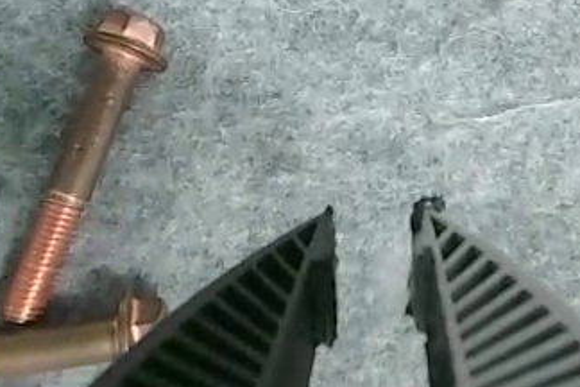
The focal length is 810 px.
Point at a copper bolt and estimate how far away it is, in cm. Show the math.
Pixel: (124, 38)
Opposite edges: (12, 277), (142, 17)
Size in pixels = √((142 − 12)² + (277 − 17)²) = 291 px
Physical size ≈ 6.6 cm
Depth = focal length × physical size / size in pixels = 810 × 6.6 / 291 = 18.4 cm
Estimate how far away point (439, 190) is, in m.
0.215
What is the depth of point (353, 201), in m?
0.209
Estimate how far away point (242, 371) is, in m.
0.096
